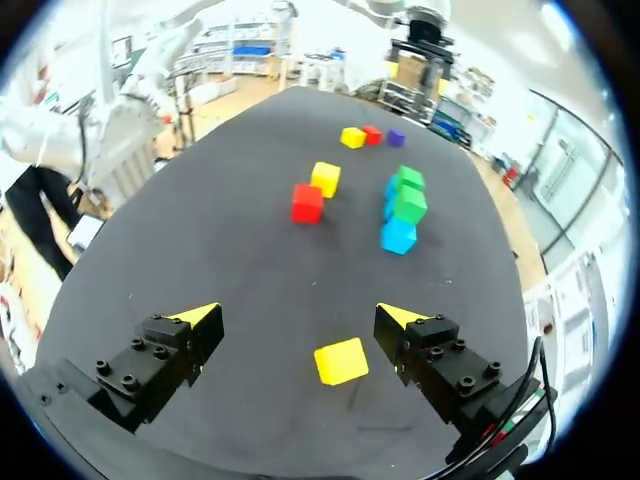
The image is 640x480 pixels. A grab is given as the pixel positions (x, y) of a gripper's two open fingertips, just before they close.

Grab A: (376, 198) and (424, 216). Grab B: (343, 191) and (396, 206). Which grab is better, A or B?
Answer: A

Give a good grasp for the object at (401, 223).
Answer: [[374, 193], [430, 213]]

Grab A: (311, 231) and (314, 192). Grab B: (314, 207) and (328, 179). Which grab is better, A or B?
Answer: A

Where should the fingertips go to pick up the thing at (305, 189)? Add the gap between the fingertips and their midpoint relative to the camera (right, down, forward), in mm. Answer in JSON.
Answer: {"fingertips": [[283, 205], [327, 212]], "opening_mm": 52, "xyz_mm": [-1, -28, 240]}

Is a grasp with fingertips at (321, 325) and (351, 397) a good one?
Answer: Yes

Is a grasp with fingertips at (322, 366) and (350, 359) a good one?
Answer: No

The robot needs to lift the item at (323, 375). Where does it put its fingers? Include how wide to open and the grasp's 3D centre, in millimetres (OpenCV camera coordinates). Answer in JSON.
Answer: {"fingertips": [[328, 320], [345, 404]], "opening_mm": 75, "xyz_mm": [24, 104, 145]}

